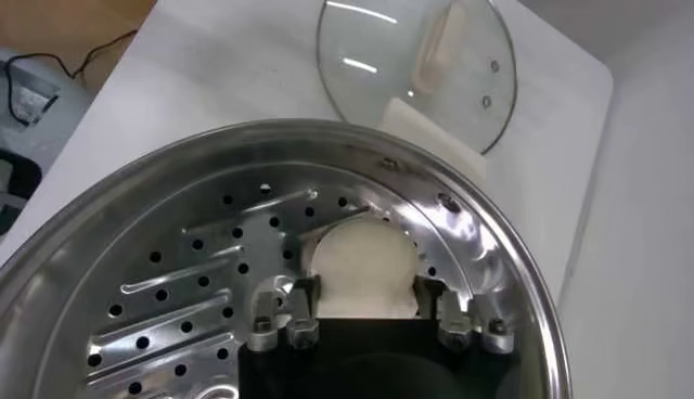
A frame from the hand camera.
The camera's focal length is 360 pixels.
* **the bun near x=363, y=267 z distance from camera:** 8.9 inches
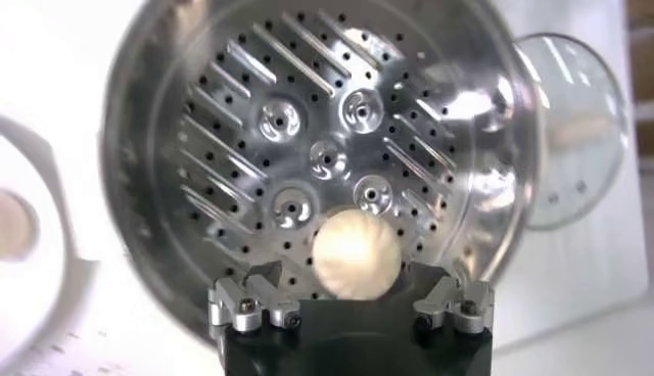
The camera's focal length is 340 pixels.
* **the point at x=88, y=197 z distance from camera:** 15.4 inches
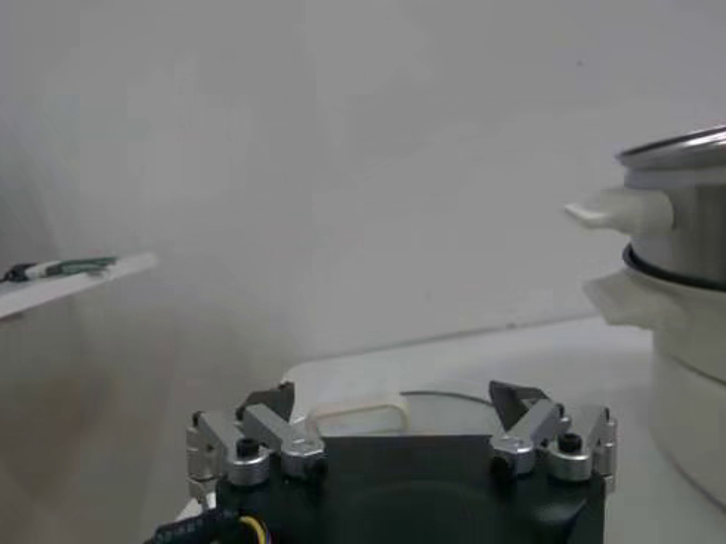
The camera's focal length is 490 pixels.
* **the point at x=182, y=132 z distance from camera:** 27.5 inches
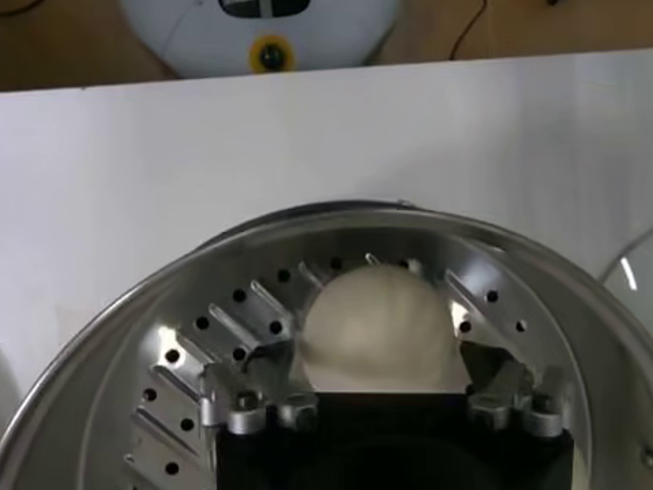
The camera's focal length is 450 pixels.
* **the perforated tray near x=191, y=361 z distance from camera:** 9.2 inches
